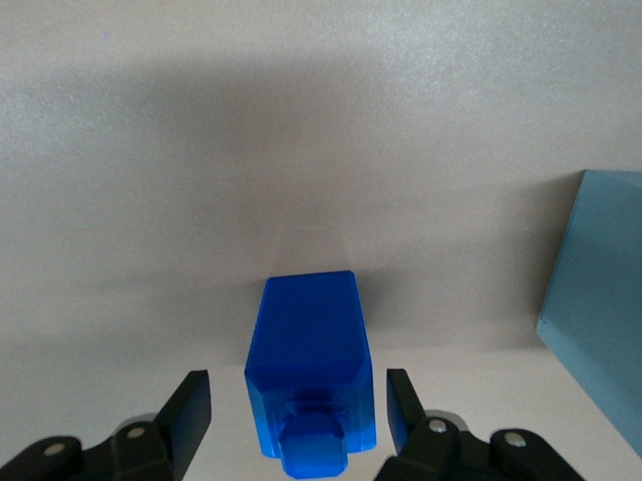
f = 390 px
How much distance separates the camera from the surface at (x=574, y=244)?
18.0 cm
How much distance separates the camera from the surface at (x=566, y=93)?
16.3 cm
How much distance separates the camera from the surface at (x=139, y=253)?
19.4 cm
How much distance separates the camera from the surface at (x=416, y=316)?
20.6 cm
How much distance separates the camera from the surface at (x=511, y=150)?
17.3 cm
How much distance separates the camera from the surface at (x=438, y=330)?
20.9 cm
